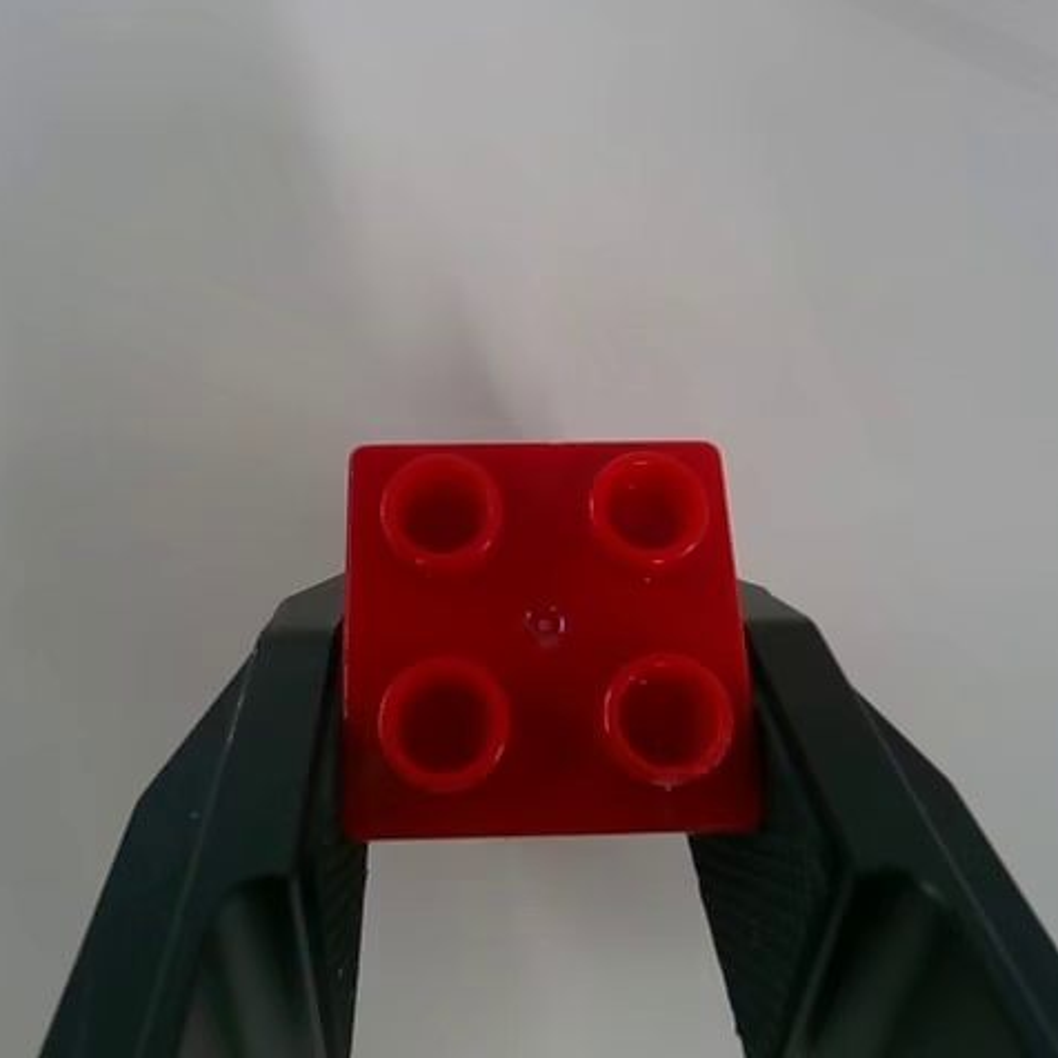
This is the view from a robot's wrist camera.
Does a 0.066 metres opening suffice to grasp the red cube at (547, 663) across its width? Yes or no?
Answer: yes
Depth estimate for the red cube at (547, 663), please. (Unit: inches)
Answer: 2.8
